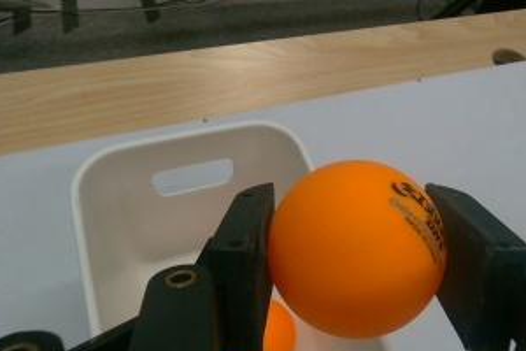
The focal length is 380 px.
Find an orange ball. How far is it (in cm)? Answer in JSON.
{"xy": [356, 246], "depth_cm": 8.0}
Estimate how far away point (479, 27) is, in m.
0.453
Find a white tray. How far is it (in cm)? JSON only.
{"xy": [120, 229], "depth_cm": 19.4}
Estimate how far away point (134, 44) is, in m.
1.268
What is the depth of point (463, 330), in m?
0.083
